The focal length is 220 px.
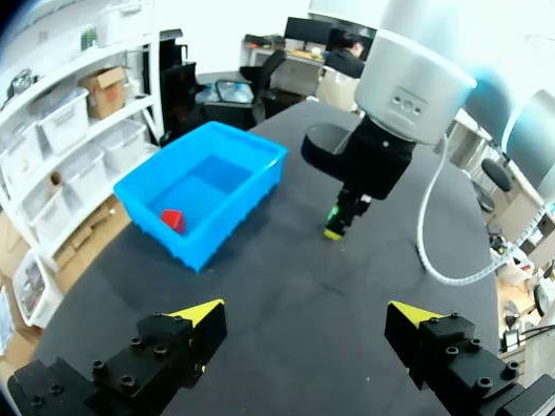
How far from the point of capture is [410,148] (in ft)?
0.588

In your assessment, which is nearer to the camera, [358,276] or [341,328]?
[341,328]

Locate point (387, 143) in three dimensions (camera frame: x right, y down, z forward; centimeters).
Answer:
(10.0, -6.2, 18.2)

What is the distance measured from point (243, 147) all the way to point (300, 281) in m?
0.247

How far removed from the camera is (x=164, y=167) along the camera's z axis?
0.330 meters

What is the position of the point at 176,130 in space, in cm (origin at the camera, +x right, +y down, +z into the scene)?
(-71.9, -54.1, 137.5)

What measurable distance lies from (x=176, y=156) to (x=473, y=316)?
59.1cm

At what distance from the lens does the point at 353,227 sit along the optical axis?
34.9 centimetres

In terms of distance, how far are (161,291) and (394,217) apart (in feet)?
1.329

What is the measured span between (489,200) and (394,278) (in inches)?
61.65

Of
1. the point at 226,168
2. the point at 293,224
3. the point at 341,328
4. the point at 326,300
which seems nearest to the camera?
the point at 341,328

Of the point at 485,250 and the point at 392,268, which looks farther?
the point at 485,250

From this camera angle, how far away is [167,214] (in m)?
0.276

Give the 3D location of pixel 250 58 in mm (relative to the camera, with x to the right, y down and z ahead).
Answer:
(-393, -1868, 2306)

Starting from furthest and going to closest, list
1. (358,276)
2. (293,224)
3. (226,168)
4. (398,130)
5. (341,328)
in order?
(226,168)
(293,224)
(358,276)
(341,328)
(398,130)

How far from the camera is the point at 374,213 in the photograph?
1.244 ft

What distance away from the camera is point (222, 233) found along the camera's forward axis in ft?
0.938

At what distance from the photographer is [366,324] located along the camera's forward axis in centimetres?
23.6

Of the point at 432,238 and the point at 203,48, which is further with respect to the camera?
the point at 203,48

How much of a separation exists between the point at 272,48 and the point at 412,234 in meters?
2.673

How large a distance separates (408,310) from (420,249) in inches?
11.90

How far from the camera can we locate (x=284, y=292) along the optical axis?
0.258 metres

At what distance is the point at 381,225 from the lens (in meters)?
0.360
